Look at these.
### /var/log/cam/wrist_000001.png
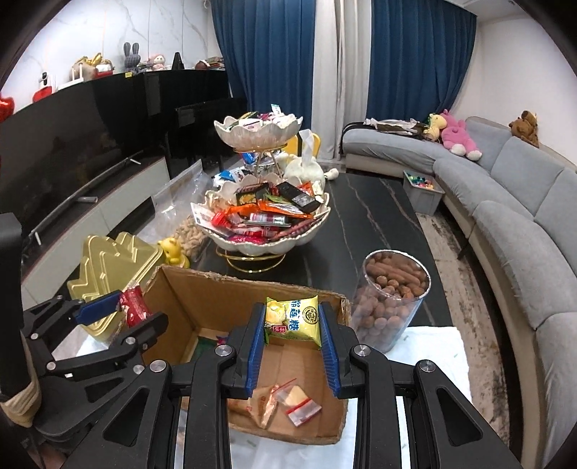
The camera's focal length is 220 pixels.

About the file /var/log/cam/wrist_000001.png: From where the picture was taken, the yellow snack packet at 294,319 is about 0.1 metres away.
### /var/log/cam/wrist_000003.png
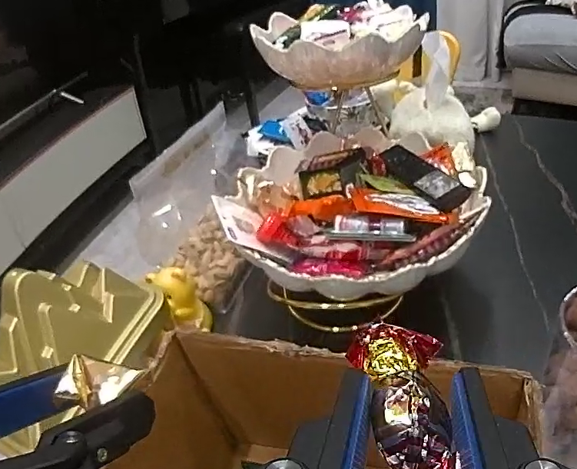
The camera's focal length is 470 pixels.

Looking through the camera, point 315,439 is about 0.1 metres away.
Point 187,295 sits 0.5 metres from the camera.
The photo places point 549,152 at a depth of 0.7 metres.
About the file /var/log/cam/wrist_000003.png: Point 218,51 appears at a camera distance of 1.9 metres.
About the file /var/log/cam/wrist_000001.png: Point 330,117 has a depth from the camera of 2.0 metres.
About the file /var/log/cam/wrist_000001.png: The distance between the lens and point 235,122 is 0.4 metres.
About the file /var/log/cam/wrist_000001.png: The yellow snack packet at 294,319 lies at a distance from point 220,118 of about 2.2 metres.
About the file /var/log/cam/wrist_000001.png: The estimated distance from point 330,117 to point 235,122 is 2.0 metres.
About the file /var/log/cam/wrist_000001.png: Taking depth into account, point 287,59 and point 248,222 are 2.3 metres apart.
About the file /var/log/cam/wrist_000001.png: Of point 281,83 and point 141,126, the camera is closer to point 141,126.
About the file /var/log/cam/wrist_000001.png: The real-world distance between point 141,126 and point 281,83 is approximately 1.5 metres.
